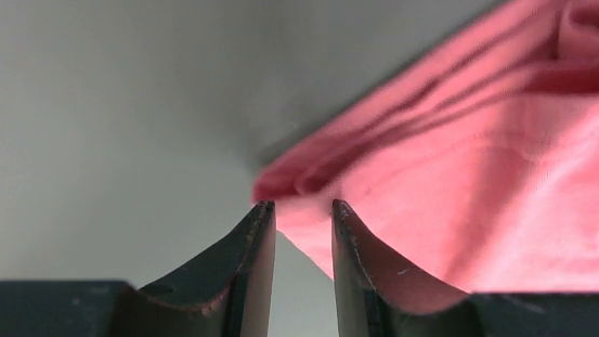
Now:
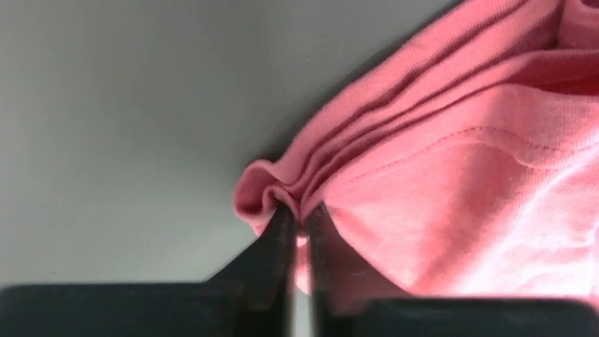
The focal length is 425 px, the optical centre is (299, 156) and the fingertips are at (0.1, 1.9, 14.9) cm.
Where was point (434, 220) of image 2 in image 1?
[456, 219]
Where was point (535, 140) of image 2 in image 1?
[536, 137]
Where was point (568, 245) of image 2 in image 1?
[577, 240]
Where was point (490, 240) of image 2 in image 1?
[503, 232]
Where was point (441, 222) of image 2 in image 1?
[462, 221]
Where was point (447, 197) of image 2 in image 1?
[468, 197]
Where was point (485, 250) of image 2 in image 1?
[500, 243]
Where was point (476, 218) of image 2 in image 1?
[488, 210]
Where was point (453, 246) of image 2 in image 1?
[471, 242]
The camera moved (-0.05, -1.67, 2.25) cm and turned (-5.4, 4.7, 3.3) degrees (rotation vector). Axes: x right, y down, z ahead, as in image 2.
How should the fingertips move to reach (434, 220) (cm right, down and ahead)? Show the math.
Same point in image 1: (456, 219)
Lens distortion: small
With the camera's turn undone = (456, 219) rotated by (5.4, -4.7, -3.3) degrees = (418, 170)
Shift in y = 170 - 220 = -50 px
Pixels from centre = 170 - 156 = 14 px
Depth = (focal length * move down - pixels from centre * move ahead) / shift = (425 * (-1.67) - 14 * 2.25) / (-50) = (-709.75 - 31.5) / (-50) = -741.25 / (-50) = 14.8 cm
Right of the camera = (x - centre x) * depth / focal length = (434 - 299) * 14.8 / 425 = 4.7 cm
Down from the camera = (y - centre y) * depth / focal length = (220 - 156) * 14.8 / 425 = 2.2 cm
From the fingertips = (right, down, depth) - fingertips = (4.7, 2.2, 14.8) - (0.1, 1.9, 14.9) = (4.6, 0.3, -0.1) cm
Would the fingertips close on that exact spot? maybe
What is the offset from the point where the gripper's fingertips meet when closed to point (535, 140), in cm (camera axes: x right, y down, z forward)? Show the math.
Same point in image 1: (536, 137)
Lens distortion: small
With the camera's turn undone = (536, 137) rotated by (5.4, -4.7, -3.3) degrees = (492, 86)
Shift in y = 86 - 140 = -54 px
Pixels from centre = 86 - 156 = -70 px
Depth = (focal length * move down - pixels from centre * move ahead) / shift = (425 * (-1.67) - (-70) * 2.25) / (-54) = (-709.75 - (-157.5)) / (-54) = -552.25 / (-54) = 10.2 cm
Right of the camera = (x - centre x) * depth / focal length = (535 - 299) * 10.2 / 425 = 5.7 cm
Down from the camera = (y - centre y) * depth / focal length = (140 - 156) * 10.2 / 425 = -0.4 cm
From the fingertips = (right, down, depth) - fingertips = (5.7, -0.4, 10.2) - (0.1, 1.9, 14.9) = (5.6, -2.3, -4.7) cm
Would the fingertips close on that exact spot? no
